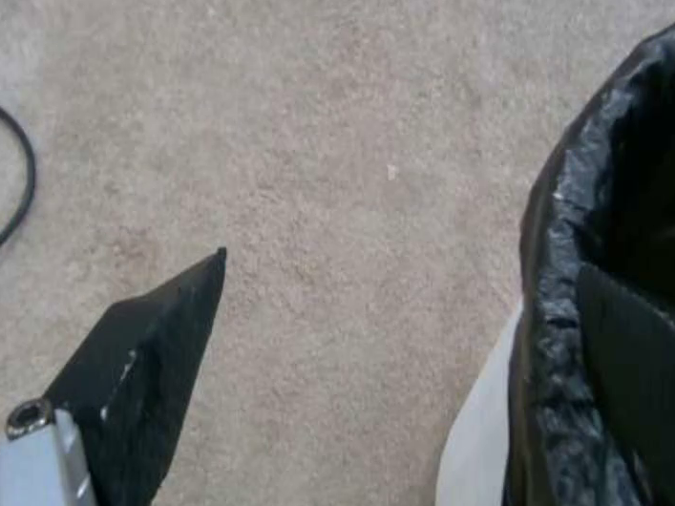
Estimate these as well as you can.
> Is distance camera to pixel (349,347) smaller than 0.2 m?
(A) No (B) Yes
A
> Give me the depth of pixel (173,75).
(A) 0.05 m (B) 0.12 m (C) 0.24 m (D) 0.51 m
D
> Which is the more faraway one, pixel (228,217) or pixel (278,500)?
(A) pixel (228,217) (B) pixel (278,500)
A
